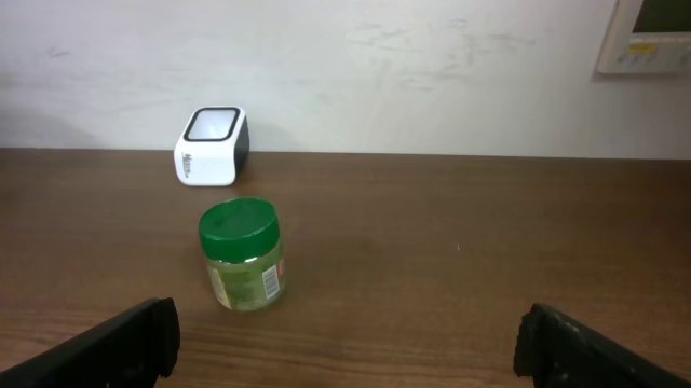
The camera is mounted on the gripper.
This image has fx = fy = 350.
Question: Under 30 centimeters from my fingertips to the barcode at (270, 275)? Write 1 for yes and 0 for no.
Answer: 1

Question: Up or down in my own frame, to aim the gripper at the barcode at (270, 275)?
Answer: down

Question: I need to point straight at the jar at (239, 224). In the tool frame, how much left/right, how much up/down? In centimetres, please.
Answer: left 8.7 centimeters, down 7.3 centimeters

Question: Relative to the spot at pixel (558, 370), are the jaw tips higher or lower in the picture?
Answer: higher

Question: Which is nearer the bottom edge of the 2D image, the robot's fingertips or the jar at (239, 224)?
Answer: the robot's fingertips

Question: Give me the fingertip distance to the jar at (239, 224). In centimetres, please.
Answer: approximately 21.3 centimeters

